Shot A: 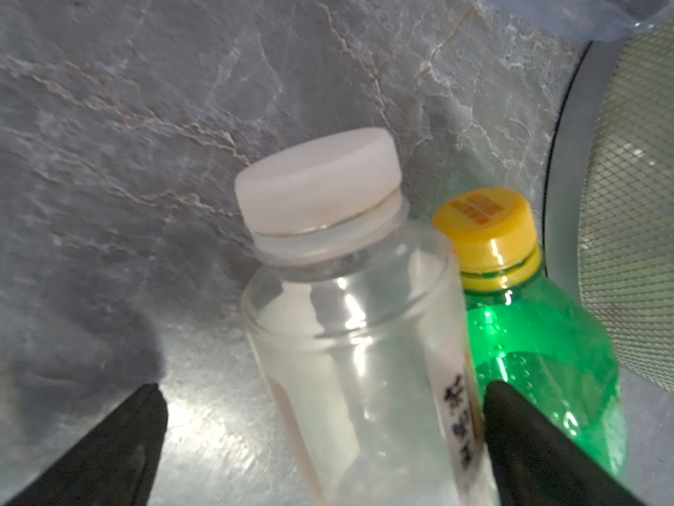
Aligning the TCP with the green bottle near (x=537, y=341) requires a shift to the right.
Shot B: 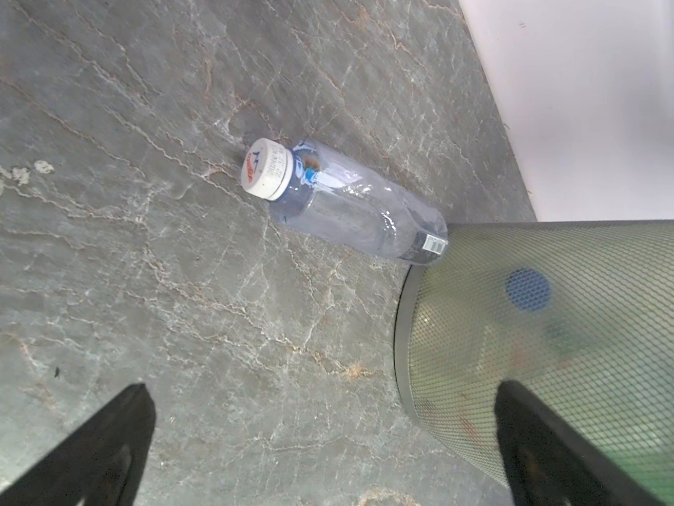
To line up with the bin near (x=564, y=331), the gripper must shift right.
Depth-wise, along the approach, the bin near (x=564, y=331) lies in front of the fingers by 11.1 cm.
